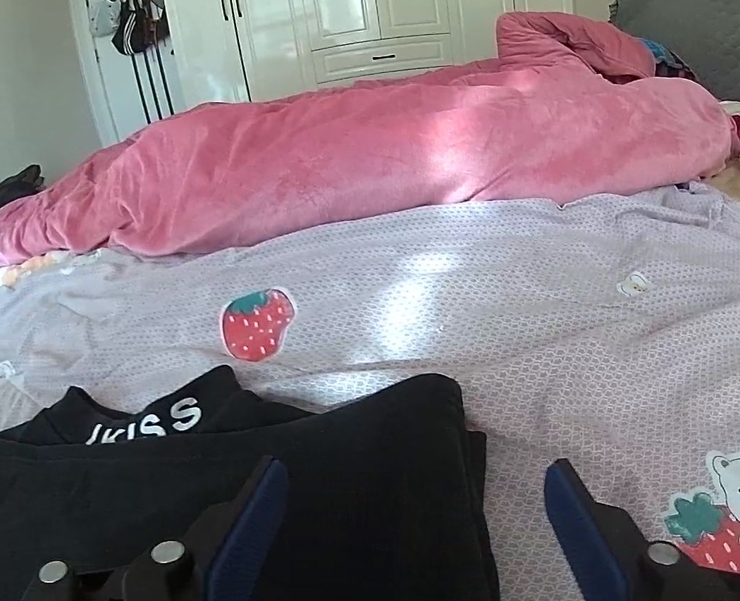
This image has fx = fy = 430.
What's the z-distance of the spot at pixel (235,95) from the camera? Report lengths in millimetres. 2295 mm
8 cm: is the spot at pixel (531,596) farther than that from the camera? Yes
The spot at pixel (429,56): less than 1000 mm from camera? No
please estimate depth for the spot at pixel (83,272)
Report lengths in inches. 18.0 in
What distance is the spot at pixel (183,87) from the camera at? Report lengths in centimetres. 221.8 cm
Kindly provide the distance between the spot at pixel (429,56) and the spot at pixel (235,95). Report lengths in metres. 1.144 m
